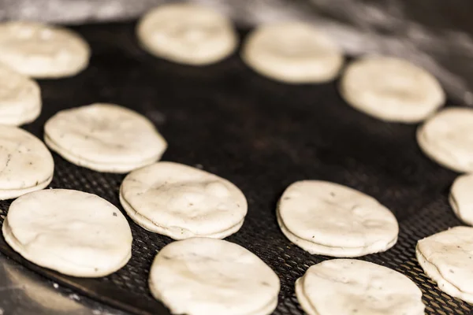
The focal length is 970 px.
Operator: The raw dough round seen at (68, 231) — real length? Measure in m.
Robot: Around 0.085 m
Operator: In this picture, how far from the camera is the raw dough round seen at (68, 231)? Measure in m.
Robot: Around 0.656 m
